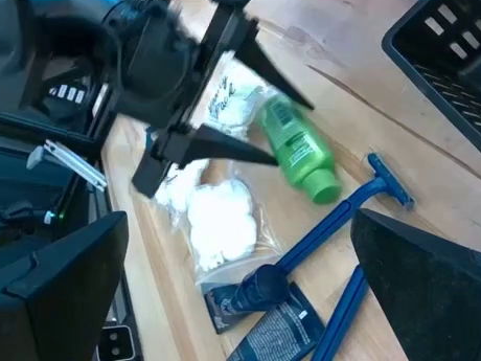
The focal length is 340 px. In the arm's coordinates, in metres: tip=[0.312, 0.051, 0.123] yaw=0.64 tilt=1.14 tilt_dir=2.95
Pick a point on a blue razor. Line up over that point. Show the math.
Blue razor: at (342, 210)
Going straight down, the gripper lands at: (445, 260)
Gap right in the picture ≈ -0.044 m
Gap up in the picture ≈ 0.034 m
Picture right, in the arm's axes = (cos(yaw), sin(yaw)) = (cos(0.64), sin(0.64)) = (0.802, 0.597)
Picture up, in the arm's axes = (-sin(yaw), cos(yaw)) = (-0.597, 0.802)
Move = gap right × picture right + gap up × picture up = -0.044 × (0.802, 0.597) + 0.034 × (-0.597, 0.802) = (-0.056, 0.001) m
New position = tip + move = (0.312, 0.051) + (-0.056, 0.001) = (0.256, 0.052) m
Distance to move = √((-0.056)² + 0.001²) = 0.056 m
Lined up already (within 0.02 m)? 0.056 ≥ 0.02, so no
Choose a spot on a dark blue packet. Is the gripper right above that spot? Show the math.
Dark blue packet: at (275, 319)
Going straight down, the gripper lands at: (445, 260)
Gap right in the picture ≈ -0.115 m
Gap up in the picture ≈ -0.031 m
Picture right, in the arm's axes = (cos(yaw), sin(yaw)) = (cos(0.64), sin(0.64)) = (0.802, 0.597)
Picture up, in the arm's axes = (-sin(yaw), cos(yaw)) = (-0.597, 0.802)
Move = gap right × picture right + gap up × picture up = -0.115 × (0.802, 0.597) + (-0.031) × (-0.597, 0.802) = (-0.074, -0.094) m
New position = tip + move = (0.312, 0.051) + (-0.074, -0.094) = (0.238, -0.043) m
Distance to move = √((-0.074)² + (-0.094)²) = 0.120 m
Lined up (within 0.02 m)? 0.120 ≥ 0.02, so no
